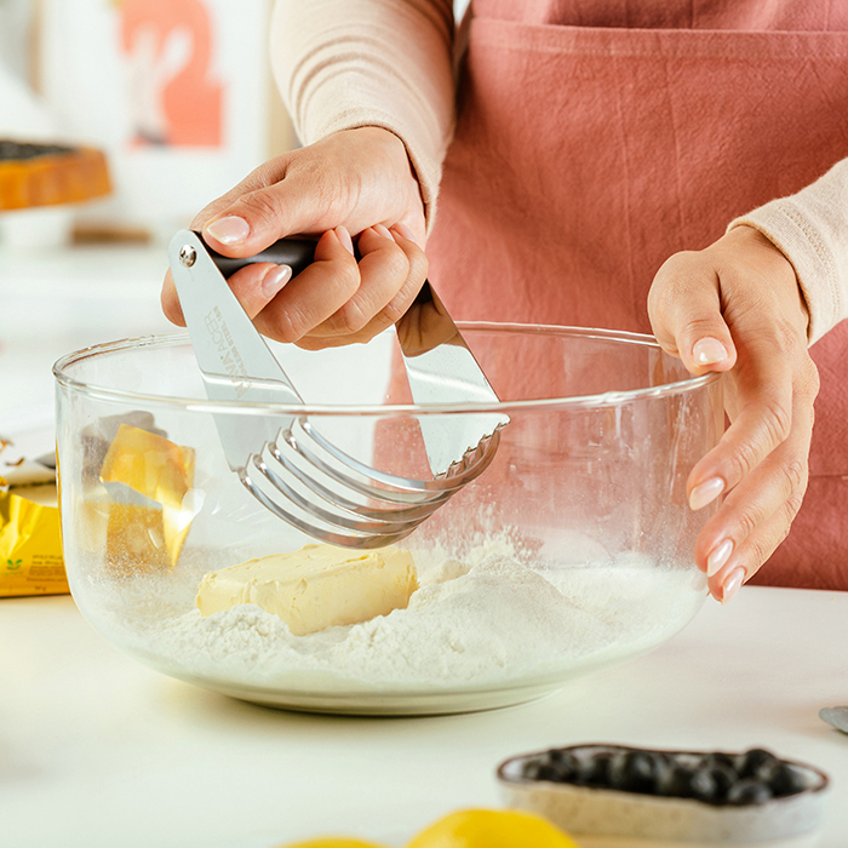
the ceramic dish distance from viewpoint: 0.513 m
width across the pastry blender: 0.107 m
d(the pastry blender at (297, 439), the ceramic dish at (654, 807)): 0.187 m
